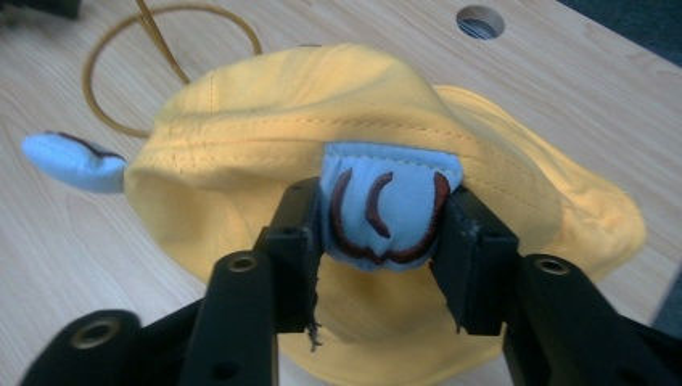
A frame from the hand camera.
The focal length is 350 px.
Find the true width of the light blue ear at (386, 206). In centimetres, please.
3.1 cm.
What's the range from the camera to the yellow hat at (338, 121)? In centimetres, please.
9.8 cm.
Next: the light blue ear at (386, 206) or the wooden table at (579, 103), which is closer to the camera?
The light blue ear.
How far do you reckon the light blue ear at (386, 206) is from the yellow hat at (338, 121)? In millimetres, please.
27 mm.
